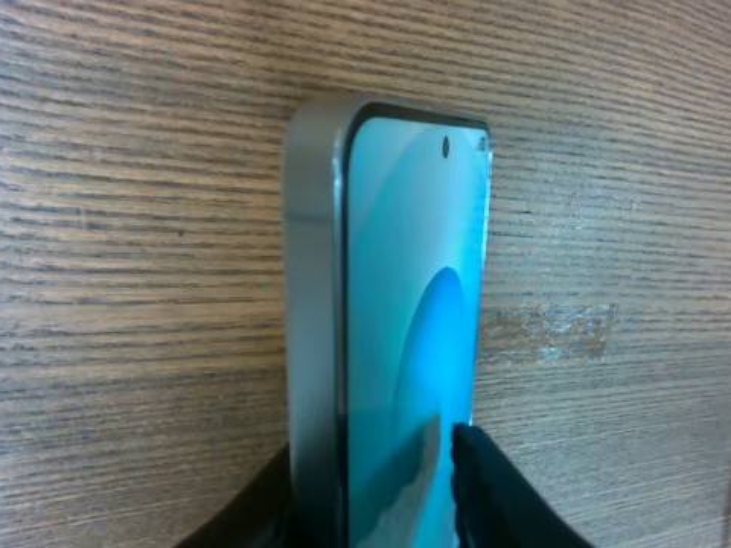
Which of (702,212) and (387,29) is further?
(702,212)

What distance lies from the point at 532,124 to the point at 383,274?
76 millimetres

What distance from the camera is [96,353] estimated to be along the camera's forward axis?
98mm

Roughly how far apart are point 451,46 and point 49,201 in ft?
0.274

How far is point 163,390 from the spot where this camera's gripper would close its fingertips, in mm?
49

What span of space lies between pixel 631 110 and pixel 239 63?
0.323 ft

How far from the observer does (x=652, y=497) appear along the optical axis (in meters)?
0.170

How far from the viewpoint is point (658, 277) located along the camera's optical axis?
0.470ft

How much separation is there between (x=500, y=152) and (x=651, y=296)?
0.235 feet

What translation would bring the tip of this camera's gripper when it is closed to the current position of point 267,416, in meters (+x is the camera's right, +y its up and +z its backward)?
(-0.028, 0.002, -0.017)

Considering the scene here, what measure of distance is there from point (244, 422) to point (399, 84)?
0.264 ft

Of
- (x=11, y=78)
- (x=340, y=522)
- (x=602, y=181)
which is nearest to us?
(x=340, y=522)

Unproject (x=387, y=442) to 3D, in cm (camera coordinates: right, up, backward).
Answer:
(0.3, -2.3, -6.8)

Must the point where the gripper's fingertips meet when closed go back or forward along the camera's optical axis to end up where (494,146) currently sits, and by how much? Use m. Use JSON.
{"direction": "forward", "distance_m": 0.019}

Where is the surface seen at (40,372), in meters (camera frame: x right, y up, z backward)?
(-0.060, -0.018, -0.095)

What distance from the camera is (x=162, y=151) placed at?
93 mm

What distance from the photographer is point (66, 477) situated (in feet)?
0.333

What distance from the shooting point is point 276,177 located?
0.101 m

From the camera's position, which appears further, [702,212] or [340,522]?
[702,212]

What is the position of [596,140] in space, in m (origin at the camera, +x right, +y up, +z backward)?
(0.060, 0.034, -0.123)

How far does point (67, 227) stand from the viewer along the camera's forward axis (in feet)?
0.299

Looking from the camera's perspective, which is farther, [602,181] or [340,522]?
[602,181]

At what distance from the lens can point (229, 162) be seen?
3.82 inches

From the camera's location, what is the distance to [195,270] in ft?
0.326

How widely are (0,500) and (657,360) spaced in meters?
0.173

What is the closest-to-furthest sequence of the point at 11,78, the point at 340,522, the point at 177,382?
the point at 340,522 < the point at 11,78 < the point at 177,382

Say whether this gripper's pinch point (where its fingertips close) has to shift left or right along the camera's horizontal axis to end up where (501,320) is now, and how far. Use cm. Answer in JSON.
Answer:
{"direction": "right", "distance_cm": 3.0}
